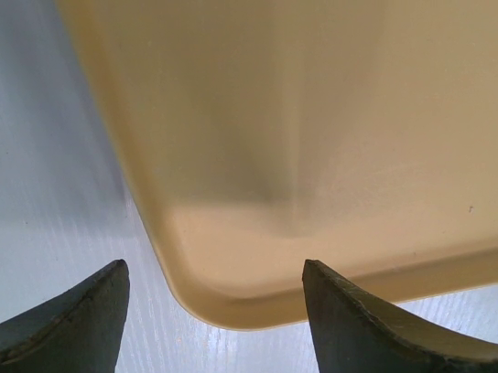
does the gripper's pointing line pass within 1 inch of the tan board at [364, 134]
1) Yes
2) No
2)

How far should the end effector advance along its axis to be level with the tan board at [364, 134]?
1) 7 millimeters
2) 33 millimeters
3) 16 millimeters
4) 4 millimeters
2)

